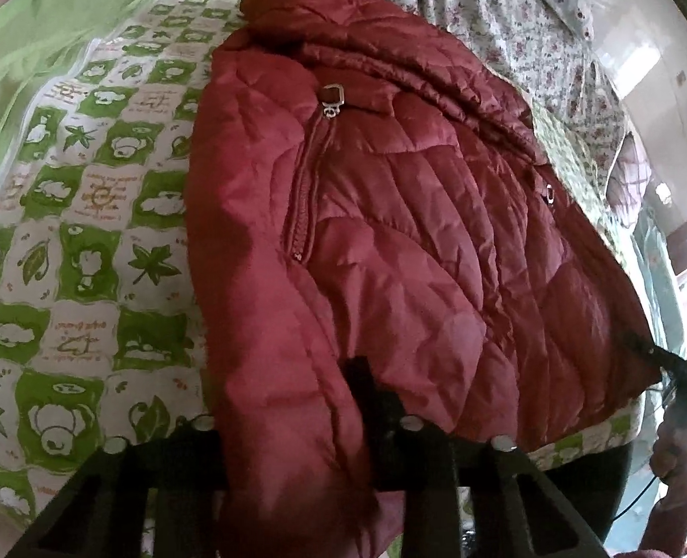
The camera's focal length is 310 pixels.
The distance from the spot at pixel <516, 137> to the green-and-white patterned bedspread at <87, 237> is 0.436 m.
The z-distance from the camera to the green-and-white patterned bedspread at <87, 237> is 0.120 m.
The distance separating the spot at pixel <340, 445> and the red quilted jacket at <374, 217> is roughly 0.131 m.
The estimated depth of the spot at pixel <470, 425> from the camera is 0.158 m.
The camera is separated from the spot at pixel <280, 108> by 0.176 m.
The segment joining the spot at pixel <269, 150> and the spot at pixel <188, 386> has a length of 0.122 m.
